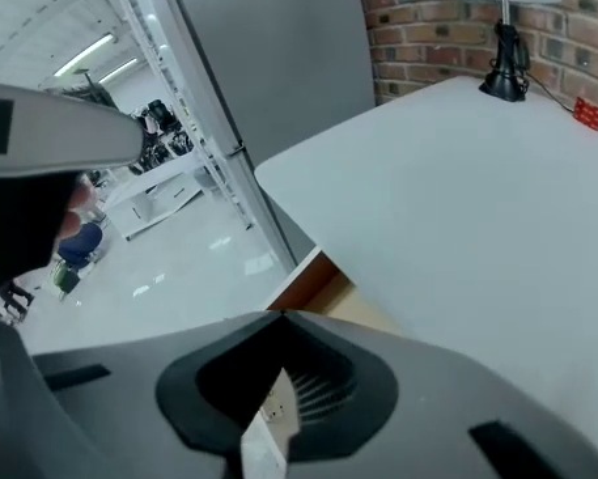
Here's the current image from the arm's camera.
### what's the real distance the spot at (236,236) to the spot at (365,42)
1262 millimetres

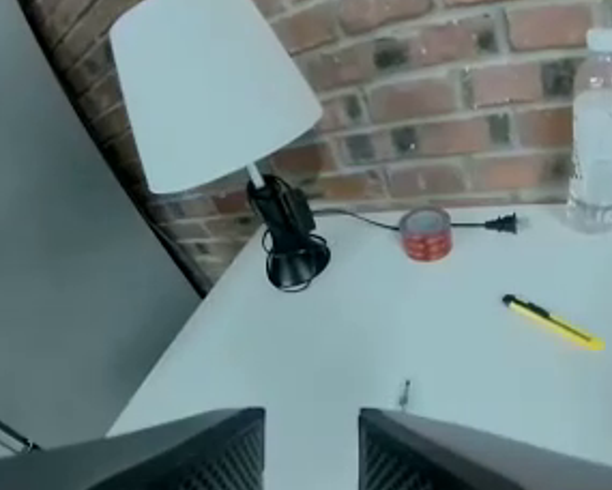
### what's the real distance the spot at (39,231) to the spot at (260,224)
417 millimetres

